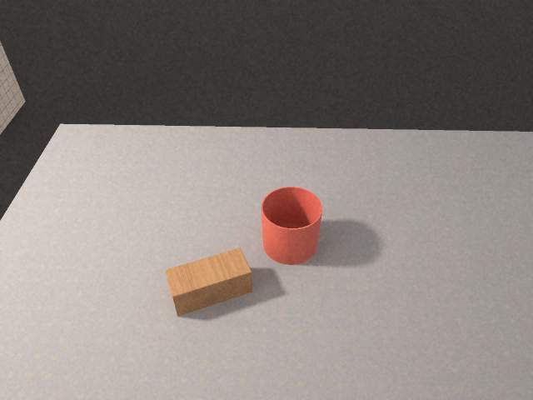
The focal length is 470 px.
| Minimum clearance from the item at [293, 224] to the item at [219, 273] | 4.9 cm |
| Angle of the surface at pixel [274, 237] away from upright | 1° |
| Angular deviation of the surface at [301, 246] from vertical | 1° |
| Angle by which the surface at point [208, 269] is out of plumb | 90° |
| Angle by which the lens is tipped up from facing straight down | 46° |
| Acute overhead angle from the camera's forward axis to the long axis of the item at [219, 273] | 69° |
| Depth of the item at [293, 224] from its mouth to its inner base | 8.6 cm |
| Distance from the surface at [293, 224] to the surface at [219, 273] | 19.5 cm |
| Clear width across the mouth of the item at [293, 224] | 9.4 cm |
